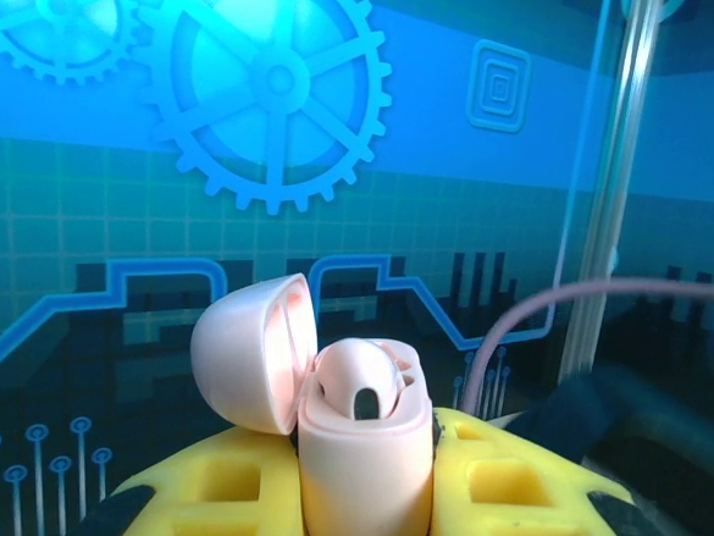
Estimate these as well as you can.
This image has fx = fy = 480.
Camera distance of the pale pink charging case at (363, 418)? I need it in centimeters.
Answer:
7 cm.
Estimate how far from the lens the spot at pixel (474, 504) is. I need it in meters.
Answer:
0.06 m.
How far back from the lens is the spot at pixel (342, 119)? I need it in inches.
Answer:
22 in.
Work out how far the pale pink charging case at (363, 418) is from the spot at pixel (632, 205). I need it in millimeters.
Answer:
879 mm.
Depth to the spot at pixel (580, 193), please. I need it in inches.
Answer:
32 in.
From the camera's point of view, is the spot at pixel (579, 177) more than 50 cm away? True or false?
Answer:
True.
